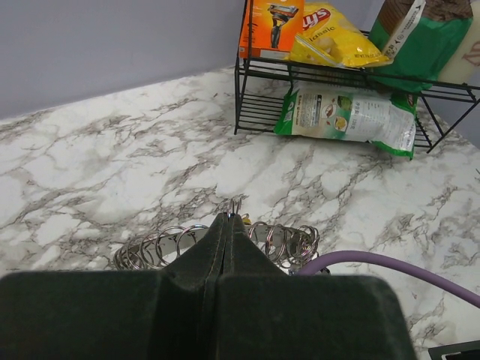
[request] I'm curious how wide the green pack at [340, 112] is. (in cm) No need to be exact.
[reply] I'd estimate 9 centimetres.
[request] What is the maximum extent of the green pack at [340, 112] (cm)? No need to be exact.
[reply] My estimate is 25 centimetres.
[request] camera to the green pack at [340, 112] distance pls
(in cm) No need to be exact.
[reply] About 52 centimetres from the camera.
